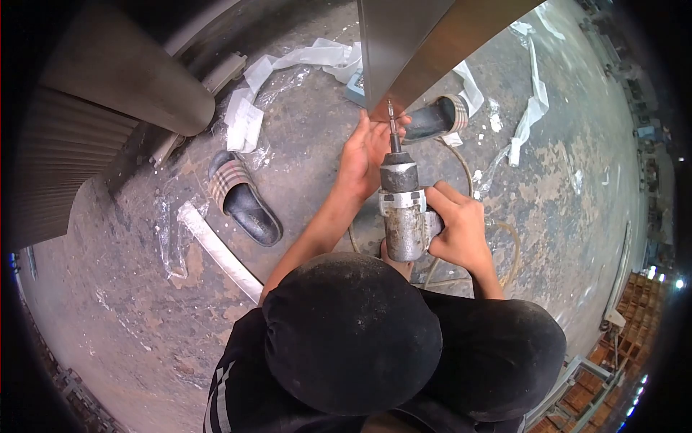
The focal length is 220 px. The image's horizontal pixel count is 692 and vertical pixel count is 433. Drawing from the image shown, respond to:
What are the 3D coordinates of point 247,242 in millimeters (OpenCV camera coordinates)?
(-266, 60, 519)

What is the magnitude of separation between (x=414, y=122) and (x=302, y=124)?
0.911ft

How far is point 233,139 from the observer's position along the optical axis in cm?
44.4

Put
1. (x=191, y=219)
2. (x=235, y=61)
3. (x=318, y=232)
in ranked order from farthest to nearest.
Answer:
1. (x=191, y=219)
2. (x=235, y=61)
3. (x=318, y=232)

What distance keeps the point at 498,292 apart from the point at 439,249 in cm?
14.8

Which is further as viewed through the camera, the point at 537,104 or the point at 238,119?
the point at 537,104

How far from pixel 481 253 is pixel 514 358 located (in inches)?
6.28

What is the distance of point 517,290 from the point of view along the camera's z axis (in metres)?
0.694

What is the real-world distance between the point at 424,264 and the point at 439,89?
51.3 cm

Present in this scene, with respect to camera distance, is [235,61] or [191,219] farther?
[191,219]

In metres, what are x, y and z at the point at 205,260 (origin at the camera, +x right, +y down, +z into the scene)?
(-0.401, 0.116, 0.506)

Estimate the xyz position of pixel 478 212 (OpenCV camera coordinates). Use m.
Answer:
(0.166, -0.008, 0.256)

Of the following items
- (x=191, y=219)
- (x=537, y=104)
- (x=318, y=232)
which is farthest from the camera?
(x=537, y=104)

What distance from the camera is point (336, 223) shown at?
0.327m

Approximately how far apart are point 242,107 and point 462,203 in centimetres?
48.0

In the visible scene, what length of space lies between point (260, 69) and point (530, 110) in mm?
963

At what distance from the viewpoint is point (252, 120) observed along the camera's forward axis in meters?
0.437

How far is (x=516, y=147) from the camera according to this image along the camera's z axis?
56.7cm

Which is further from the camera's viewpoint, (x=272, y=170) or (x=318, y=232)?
(x=272, y=170)

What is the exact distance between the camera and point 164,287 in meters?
0.482

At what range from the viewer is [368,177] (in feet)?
1.029

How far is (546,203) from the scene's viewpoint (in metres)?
0.668

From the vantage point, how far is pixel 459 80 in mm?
552
